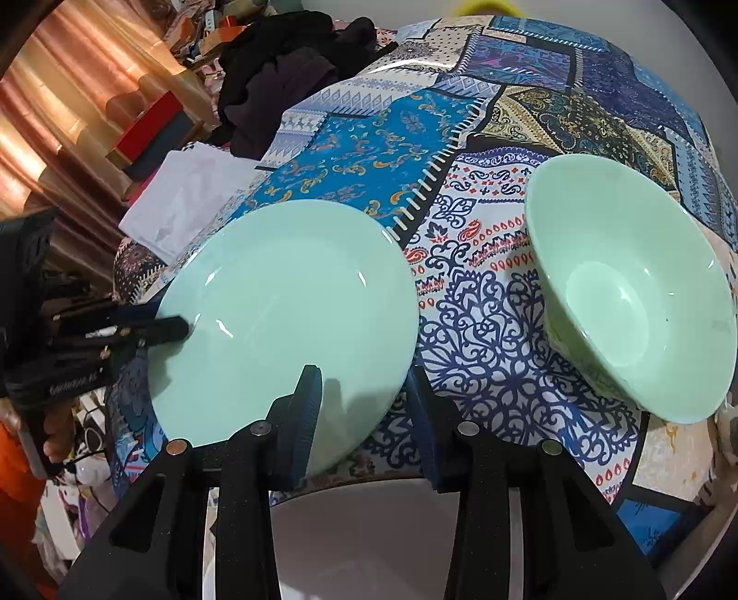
1. how far is the spot at pixel (521, 171) from the spot at pixel (341, 450) in real life
0.197 m
2. Is the spot at pixel (341, 450) nearer to the point the photo was taken from than the spot at pixel (396, 119)? (yes/no)
Yes
3. In this picture, how far from the camera is the spot at pixel (337, 298)?
0.154 m
4. Out of the spot at pixel (333, 161) and the spot at pixel (521, 171), which one is the farther away?
The spot at pixel (333, 161)
5. I'd like to know which is nearer the camera: the spot at pixel (229, 101) or the spot at pixel (154, 187).
The spot at pixel (229, 101)
